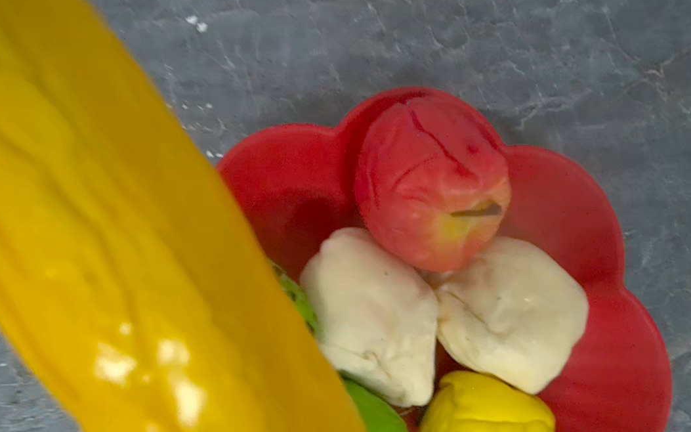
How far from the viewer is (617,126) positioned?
1.000 ft

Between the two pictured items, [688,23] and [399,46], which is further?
[688,23]

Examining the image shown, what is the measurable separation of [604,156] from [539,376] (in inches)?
6.41

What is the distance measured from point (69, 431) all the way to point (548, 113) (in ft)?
1.098

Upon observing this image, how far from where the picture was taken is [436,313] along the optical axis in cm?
21.2

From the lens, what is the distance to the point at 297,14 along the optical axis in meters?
0.288

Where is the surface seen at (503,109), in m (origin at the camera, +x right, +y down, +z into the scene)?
(0.100, -0.062, 0.296)

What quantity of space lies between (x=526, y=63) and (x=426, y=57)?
0.067m

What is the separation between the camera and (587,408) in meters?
0.235

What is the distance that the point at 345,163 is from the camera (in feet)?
0.770

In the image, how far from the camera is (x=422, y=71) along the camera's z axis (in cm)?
29.3

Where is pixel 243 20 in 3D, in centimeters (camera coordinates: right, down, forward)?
(-6.4, -11.2, 28.2)

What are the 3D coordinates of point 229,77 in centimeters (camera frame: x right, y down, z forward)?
(-7.1, -7.7, 27.3)

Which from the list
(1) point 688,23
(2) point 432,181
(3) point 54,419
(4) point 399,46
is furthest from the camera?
(1) point 688,23

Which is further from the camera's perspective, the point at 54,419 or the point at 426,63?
the point at 426,63

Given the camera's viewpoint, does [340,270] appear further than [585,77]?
No

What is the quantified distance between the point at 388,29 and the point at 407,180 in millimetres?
146

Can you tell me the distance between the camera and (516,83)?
30.0 cm

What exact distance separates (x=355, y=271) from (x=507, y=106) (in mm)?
165

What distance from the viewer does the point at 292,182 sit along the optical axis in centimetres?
23.3

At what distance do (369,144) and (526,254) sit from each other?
3.40 inches

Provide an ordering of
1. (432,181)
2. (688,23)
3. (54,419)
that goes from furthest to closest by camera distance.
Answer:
1. (688,23)
2. (54,419)
3. (432,181)

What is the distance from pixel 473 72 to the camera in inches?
11.72
